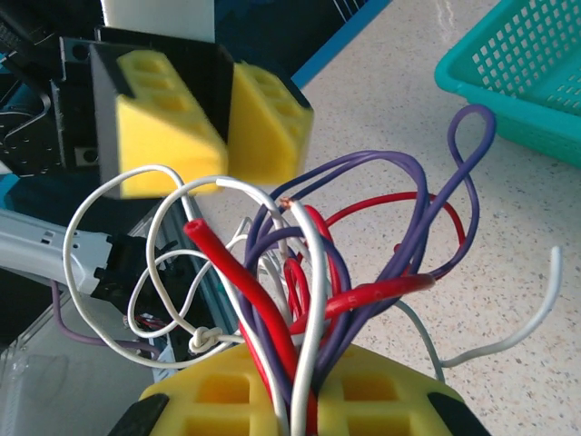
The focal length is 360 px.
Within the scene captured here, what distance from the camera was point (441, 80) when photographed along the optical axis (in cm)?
33.4

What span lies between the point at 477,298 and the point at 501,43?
0.828 feet

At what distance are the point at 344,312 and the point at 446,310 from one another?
305 mm

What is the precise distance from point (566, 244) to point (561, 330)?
0.245 feet

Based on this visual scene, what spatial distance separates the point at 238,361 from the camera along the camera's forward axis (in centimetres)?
7.6

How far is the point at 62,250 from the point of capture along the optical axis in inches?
15.56

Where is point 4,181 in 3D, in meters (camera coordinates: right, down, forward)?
(-0.486, -0.068, 0.594)

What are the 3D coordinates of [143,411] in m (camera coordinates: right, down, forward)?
(-0.025, 0.032, 0.059)

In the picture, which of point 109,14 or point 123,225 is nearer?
point 109,14

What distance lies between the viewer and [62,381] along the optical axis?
63.2 cm

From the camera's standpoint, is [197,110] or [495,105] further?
[495,105]

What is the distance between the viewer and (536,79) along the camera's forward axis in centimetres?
38.0

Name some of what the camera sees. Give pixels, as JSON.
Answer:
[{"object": "wires", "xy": [309, 263]}]

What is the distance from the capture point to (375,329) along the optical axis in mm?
356

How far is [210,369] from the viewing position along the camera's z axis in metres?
0.07

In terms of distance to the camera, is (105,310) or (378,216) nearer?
(378,216)

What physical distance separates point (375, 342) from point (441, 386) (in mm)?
302

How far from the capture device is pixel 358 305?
0.06 meters
